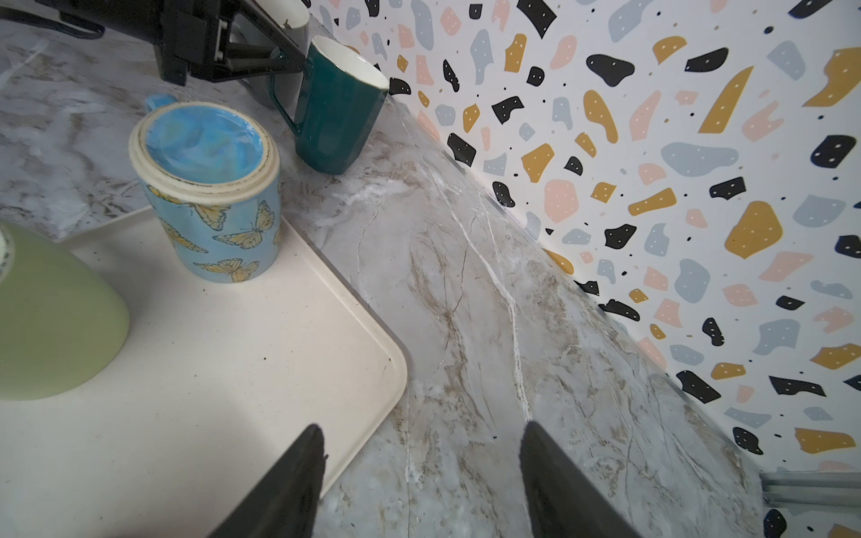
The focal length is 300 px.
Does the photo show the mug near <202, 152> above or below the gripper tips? The mug near <202, 152> appears above the gripper tips in the photo.
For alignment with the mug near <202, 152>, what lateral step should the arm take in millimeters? The lateral move that lines the hand up with the mug near <202, 152> is 142 mm to the left.
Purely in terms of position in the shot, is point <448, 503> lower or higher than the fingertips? In the shot, point <448, 503> appears lower than the fingertips.
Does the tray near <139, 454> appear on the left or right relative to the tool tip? The tray lies to the gripper's left.
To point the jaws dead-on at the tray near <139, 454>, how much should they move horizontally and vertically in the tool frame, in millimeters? The alignment correction needed for the tray near <139, 454> in the gripper frame is 189 mm to the left and 110 mm down.
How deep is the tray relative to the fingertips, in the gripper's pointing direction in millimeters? Ignoring sideways offset, the tray is ahead of the fingertips along the tool axis by 68 mm.
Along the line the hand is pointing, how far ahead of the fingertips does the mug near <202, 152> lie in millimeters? The forward offset of the mug near <202, 152> from the gripper's fingertips along the tool axis is 147 mm.
